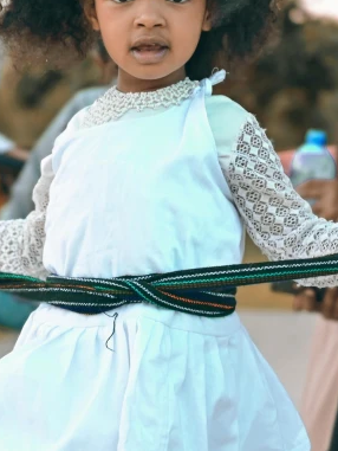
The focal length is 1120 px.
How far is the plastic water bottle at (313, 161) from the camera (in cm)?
357.0
